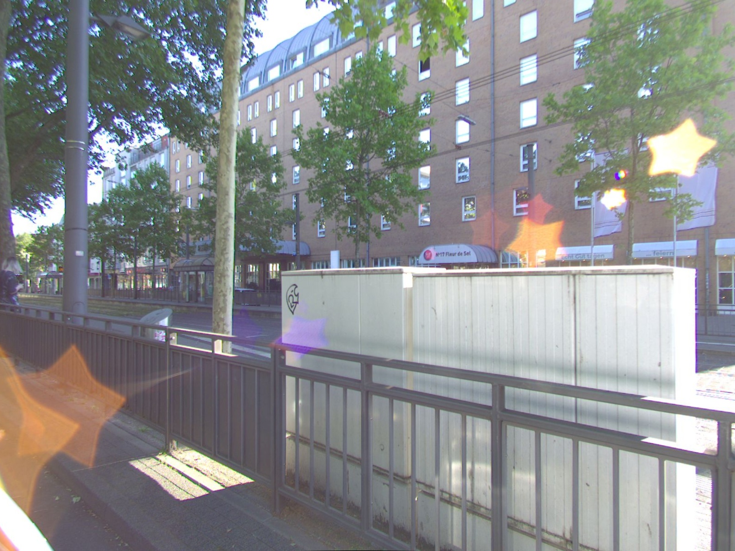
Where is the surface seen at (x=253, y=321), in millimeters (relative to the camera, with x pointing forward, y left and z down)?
(21293, 5319, 2062)

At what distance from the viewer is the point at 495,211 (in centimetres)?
3092

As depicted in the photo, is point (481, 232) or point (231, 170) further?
point (481, 232)

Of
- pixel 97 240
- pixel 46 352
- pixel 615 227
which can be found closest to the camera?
pixel 46 352

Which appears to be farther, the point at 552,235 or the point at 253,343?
the point at 552,235

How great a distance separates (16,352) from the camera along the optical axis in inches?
291

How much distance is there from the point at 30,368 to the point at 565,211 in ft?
90.0

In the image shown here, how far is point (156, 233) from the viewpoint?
39436 mm

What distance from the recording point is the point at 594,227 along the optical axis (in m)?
22.4

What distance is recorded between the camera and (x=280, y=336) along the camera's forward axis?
14361mm

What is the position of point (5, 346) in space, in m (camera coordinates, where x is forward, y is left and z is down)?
(7.93, 6.31, 1.21)

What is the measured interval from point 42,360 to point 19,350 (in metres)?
1.27

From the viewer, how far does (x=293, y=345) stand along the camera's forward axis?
39.5 feet

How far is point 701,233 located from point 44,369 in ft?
90.0

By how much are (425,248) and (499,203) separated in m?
5.71

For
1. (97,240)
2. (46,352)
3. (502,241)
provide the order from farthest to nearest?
1. (97,240)
2. (502,241)
3. (46,352)

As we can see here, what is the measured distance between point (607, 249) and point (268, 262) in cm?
3308

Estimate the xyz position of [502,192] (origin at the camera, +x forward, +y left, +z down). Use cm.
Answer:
(3062, -899, -537)

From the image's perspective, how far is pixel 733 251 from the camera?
22213 mm

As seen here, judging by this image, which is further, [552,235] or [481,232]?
[481,232]

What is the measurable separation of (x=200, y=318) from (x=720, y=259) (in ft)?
86.2

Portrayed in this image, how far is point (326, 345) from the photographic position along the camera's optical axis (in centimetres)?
1227

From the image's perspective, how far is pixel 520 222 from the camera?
29.8m
